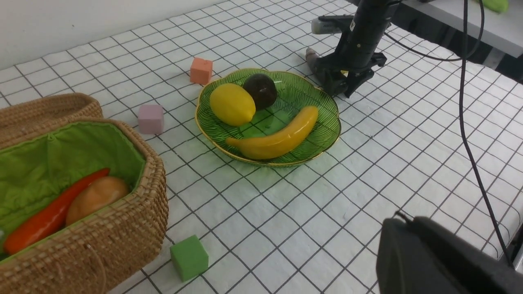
Not the length, the width: how wide is the pink cube seen at (149,111)?
Answer: about 3.9 centimetres
Give me the width of the mangosteen, please.
Answer: about 5.0 centimetres
camera to the pink cube seen at (149,111) distance pls
Answer: about 61.7 centimetres
Judging by the image, how wide do you think the lemon seen at (233,107) is?
Answer: about 8.0 centimetres
